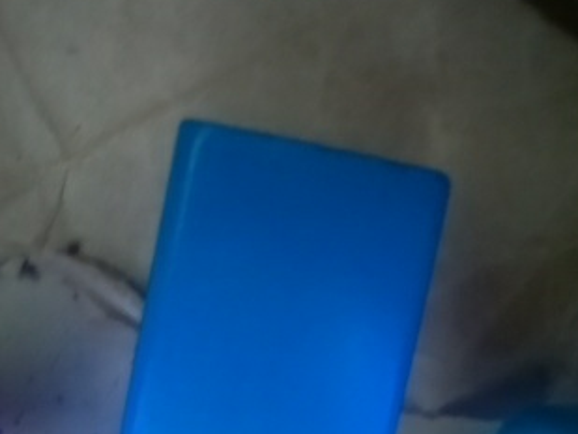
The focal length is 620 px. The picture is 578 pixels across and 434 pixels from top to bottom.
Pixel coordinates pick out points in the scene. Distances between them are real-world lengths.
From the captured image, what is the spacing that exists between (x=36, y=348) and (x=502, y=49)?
0.07m

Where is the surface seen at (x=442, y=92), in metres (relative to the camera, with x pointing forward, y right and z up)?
(0.087, 0.021, 0.017)

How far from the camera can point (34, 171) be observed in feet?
0.25

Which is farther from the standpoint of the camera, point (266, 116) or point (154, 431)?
point (266, 116)

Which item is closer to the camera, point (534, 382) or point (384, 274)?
point (384, 274)

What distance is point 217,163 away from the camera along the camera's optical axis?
6.4 centimetres

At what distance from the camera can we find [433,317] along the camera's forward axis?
8.5cm

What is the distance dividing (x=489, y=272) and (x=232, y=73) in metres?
0.04

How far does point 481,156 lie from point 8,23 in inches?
2.56

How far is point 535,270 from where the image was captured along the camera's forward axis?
87 mm

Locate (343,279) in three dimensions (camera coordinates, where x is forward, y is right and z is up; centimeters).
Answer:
(6.6, 0.6, -0.7)

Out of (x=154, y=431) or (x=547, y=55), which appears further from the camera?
(x=547, y=55)

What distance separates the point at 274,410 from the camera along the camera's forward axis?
0.07 metres

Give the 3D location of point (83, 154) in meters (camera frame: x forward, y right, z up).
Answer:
(0.079, -0.026, 0.008)

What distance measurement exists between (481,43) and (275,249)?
0.04m

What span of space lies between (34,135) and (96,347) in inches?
1.12

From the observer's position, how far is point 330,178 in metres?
0.07

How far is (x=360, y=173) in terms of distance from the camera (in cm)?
6.6

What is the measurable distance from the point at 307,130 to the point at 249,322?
3.1 cm

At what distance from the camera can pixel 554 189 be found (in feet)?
0.29

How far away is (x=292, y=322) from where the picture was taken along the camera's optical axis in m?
0.07
